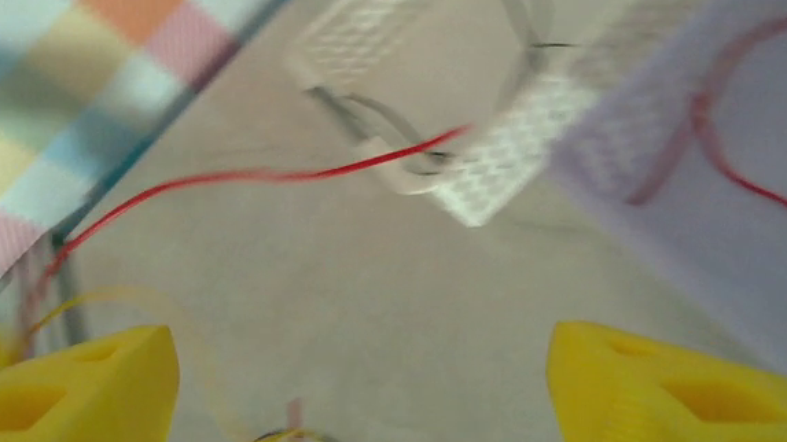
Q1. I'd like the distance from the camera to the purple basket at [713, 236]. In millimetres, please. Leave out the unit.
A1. 290

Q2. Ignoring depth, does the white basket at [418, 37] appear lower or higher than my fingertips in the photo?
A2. Higher.

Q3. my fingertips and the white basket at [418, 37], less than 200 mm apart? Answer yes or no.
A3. No.

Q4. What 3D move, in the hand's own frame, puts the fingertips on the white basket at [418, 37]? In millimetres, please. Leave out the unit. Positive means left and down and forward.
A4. (-57, 54, 420)

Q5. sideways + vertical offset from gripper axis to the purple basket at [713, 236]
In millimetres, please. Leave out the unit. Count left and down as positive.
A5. (-194, 99)

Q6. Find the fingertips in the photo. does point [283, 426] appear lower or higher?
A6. Lower.

